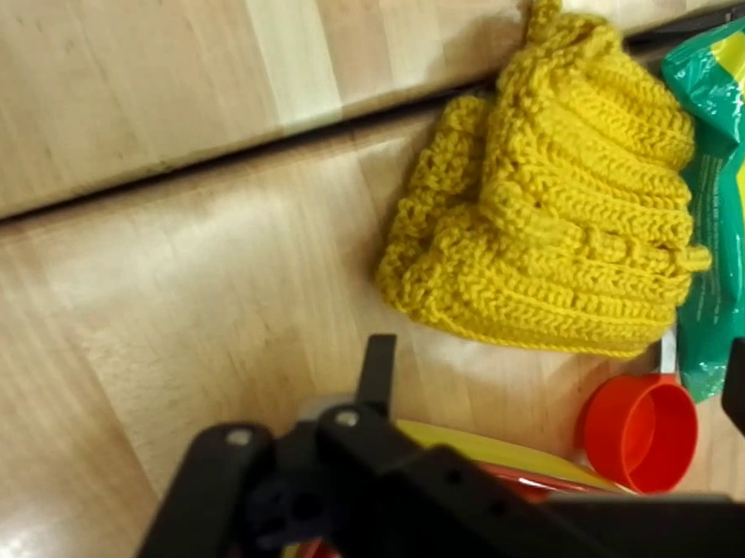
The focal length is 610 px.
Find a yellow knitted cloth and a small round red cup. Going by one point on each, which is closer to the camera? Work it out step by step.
Yellow knitted cloth: at (542, 259), depth ≈ 26.8 cm
Small round red cup: at (664, 428), depth ≈ 40.8 cm
Depths: 26.8 < 40.8
Closer: yellow knitted cloth
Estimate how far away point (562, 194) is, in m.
0.269
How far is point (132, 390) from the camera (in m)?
0.247
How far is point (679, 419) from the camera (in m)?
0.401
